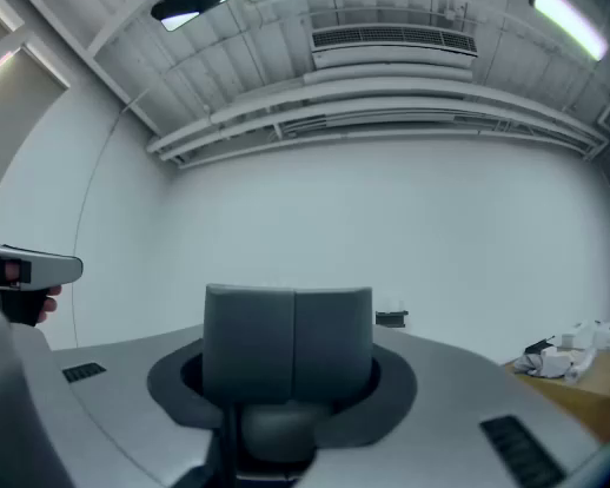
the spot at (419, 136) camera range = 1.398 meters
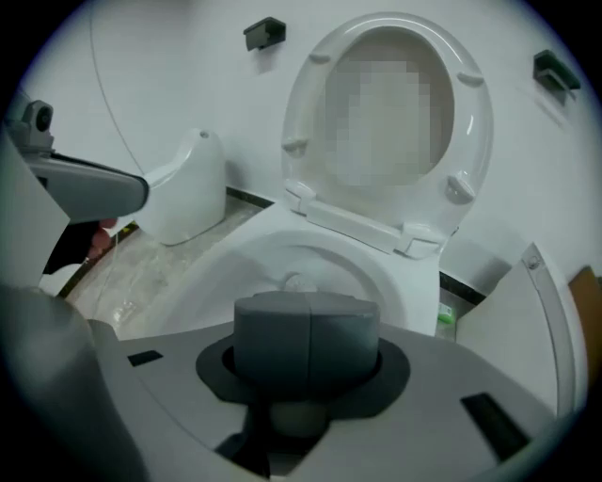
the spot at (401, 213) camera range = 0.196 meters
